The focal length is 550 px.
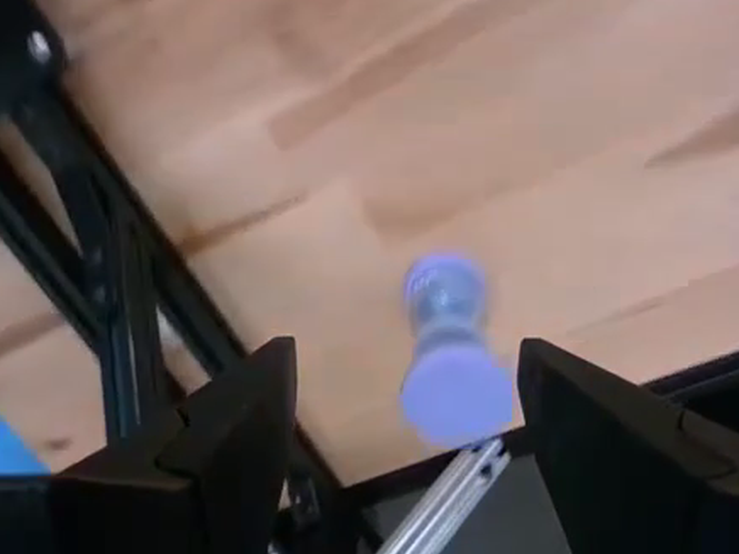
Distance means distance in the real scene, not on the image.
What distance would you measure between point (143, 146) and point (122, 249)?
2.26 inches

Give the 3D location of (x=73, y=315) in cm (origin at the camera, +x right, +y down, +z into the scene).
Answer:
(-16.7, 2.2, 30.4)

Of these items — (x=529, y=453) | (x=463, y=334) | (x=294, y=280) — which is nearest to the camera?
(x=463, y=334)

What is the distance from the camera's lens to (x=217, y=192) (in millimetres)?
290

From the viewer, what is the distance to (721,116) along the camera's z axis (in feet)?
0.842

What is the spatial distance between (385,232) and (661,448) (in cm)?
23.5

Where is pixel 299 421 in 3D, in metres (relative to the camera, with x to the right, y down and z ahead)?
(-0.046, 0.093, 0.354)

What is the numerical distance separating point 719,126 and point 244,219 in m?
0.238

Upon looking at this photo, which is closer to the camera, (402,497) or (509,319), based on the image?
(509,319)

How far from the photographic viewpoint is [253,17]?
252mm

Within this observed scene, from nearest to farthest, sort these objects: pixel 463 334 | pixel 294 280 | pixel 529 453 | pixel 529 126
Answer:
pixel 463 334, pixel 529 126, pixel 294 280, pixel 529 453

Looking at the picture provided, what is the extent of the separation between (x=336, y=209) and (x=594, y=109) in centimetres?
13.4

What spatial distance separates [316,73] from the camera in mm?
261

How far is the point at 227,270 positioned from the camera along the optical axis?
1.017ft

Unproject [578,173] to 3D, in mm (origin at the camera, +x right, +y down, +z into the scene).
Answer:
(103, -51, 273)

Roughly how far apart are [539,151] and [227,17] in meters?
0.162

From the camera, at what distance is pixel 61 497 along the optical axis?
0.116 feet

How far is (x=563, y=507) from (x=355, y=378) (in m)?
0.253

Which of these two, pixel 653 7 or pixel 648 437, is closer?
pixel 648 437

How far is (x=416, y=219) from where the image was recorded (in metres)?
0.289

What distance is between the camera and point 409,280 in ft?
0.984

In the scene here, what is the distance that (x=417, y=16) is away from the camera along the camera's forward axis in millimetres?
248

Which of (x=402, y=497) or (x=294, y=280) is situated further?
(x=402, y=497)
